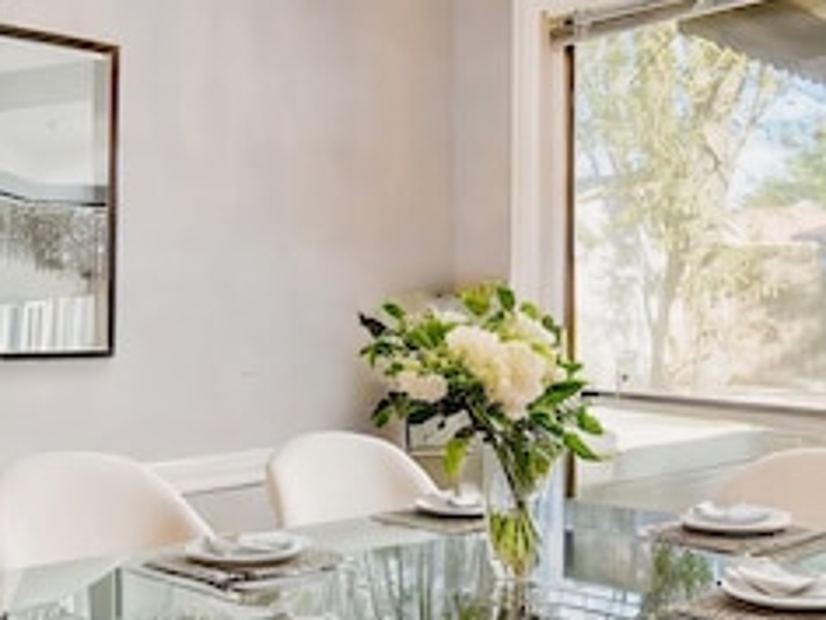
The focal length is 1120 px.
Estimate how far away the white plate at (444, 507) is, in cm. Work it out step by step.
Opposite edges: (411, 505), (485, 510)
True size ≈ 16.6 cm
Size in the image = √((485 - 411)² + (510 - 505)²) = 74 px
Distance = focal length × true size / size in the image = 1120 × 16.6 / 74 = 251.2 cm
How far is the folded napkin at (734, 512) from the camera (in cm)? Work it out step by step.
Opposite edges: (690, 511), (791, 519)
True size ≈ 20.4 cm
Size in the image = √((791 - 690)² + (519 - 511)²) = 101 px
Distance = focal length × true size / size in the image = 1120 × 20.4 / 101 = 226.2 cm
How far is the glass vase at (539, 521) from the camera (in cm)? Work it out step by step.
Opposite edges: (500, 458), (500, 577)
True size ≈ 20.3 cm
Size in the image = 577 - 458 = 119 px
Distance = focal length × true size / size in the image = 1120 × 20.3 / 119 = 191.1 cm
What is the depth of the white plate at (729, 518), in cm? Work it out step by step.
Opposite edges: (679, 519), (792, 523)
True size ≈ 22.7 cm
Size in the image = √((792 - 679)² + (523 - 519)²) = 113 px
Distance = focal length × true size / size in the image = 1120 × 22.7 / 113 = 225.0 cm
